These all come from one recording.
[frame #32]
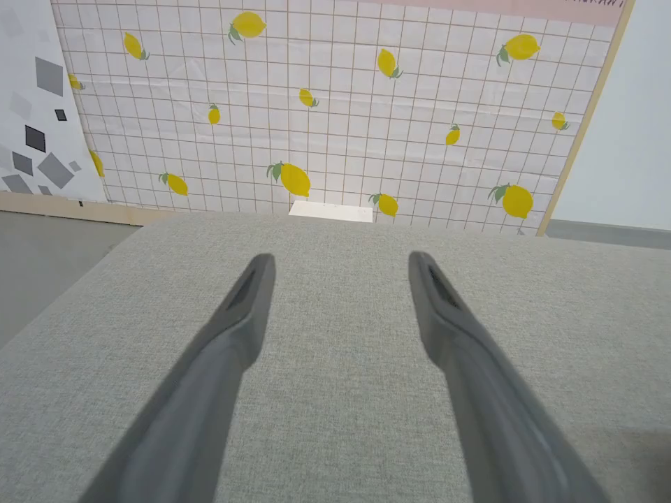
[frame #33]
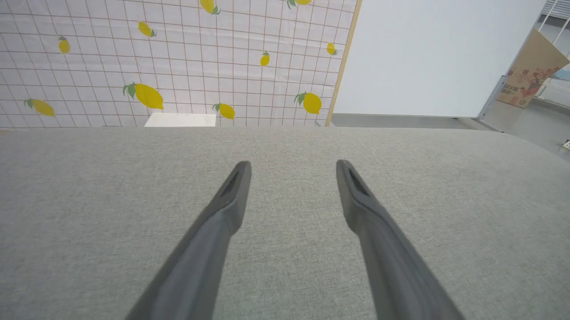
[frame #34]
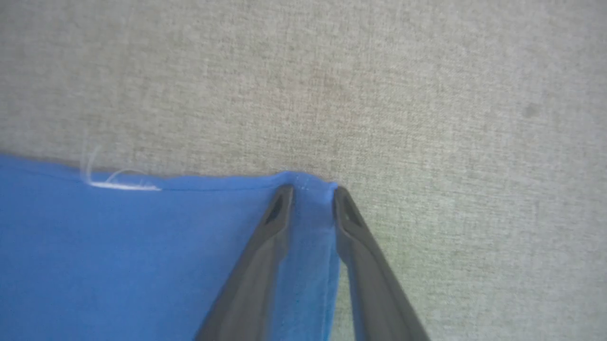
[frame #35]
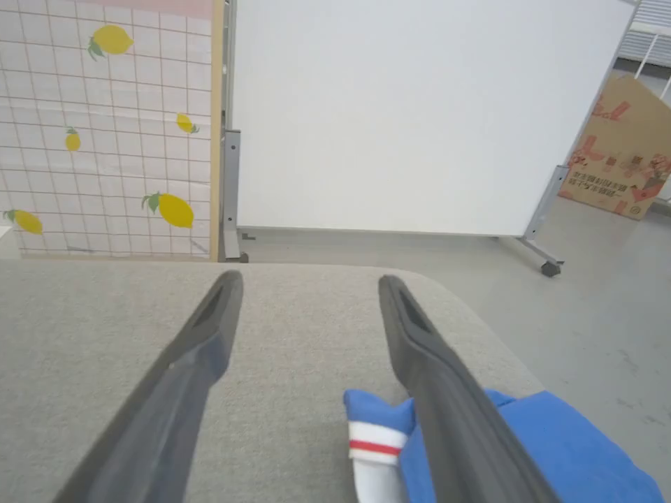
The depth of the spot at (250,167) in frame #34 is 10.2 cm.
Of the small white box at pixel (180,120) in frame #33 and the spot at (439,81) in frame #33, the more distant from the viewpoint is the spot at (439,81) in frame #33.
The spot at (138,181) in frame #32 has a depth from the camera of 92.4 cm.
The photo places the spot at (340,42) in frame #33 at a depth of 73.1 cm.
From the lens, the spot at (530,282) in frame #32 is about 32.3 cm away.
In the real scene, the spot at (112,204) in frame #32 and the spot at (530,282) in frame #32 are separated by 106.5 cm, point to point.
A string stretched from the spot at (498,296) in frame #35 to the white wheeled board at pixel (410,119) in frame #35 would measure 57.2 cm.
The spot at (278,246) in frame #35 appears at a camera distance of 106.5 cm.
